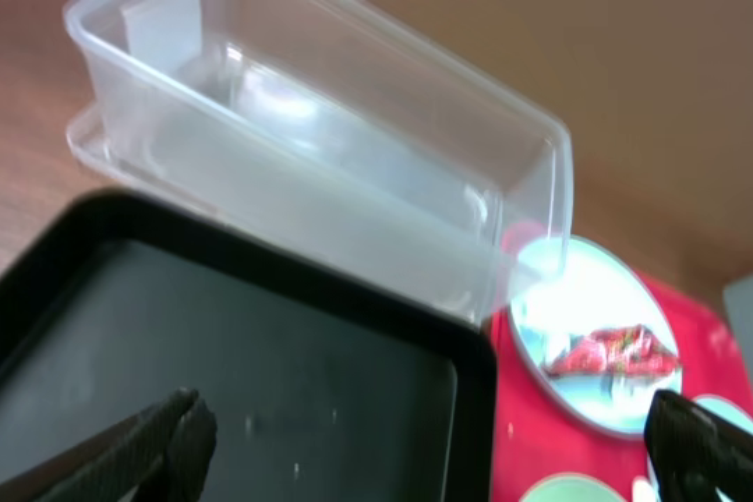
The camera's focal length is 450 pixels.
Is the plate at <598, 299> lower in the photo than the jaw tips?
No.
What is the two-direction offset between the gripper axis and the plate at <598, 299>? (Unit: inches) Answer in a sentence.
The gripper should go 6 inches to the right and 6 inches down.
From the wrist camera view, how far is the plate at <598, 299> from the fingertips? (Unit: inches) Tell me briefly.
About 15 inches.
